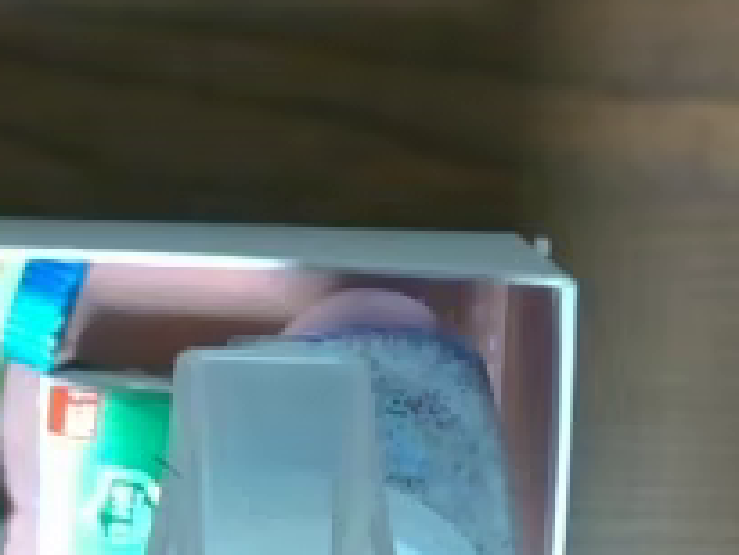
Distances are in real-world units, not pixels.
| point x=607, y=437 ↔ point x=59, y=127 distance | 15 cm. |
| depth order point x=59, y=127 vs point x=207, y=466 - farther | Point x=59, y=127. |
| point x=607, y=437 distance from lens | 28 cm. |
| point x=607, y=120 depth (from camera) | 27 cm. |
